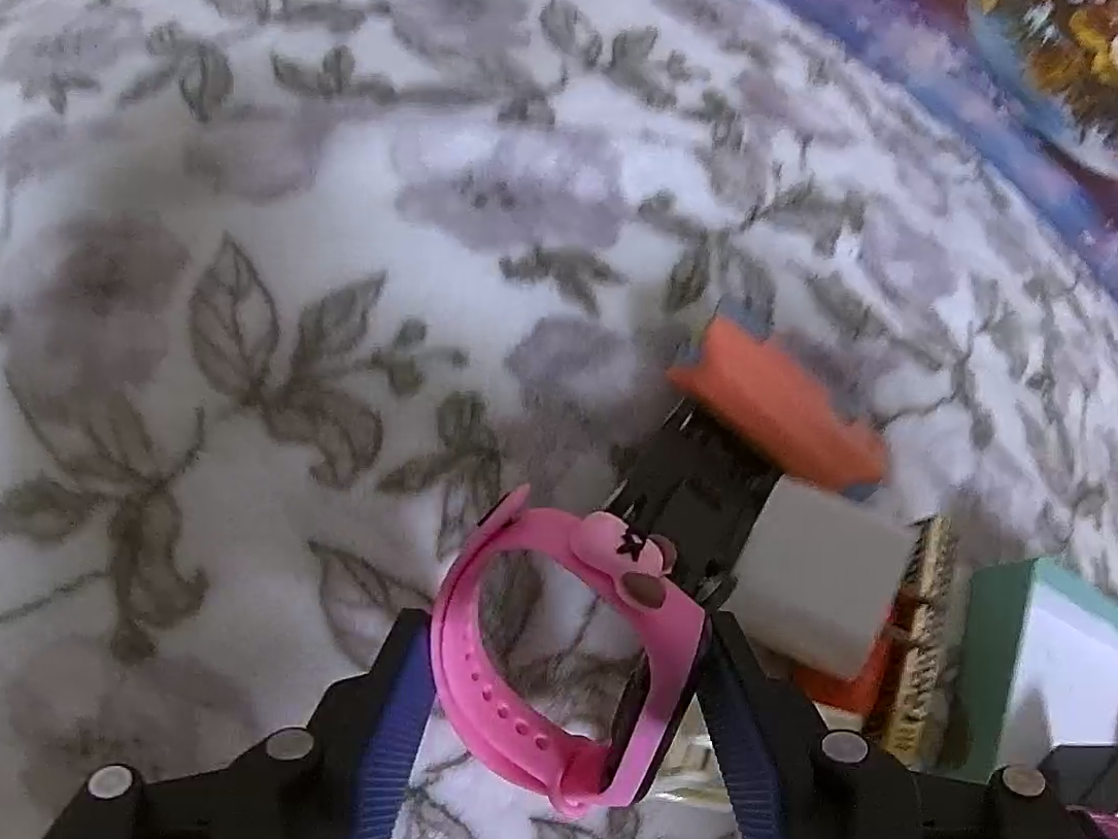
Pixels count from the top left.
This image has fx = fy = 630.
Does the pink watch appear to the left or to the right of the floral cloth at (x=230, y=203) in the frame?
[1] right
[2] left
[1] right
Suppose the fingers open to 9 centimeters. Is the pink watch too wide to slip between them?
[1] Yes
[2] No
[2] No
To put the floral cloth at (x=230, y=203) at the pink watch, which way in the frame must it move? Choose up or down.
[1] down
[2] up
[1] down
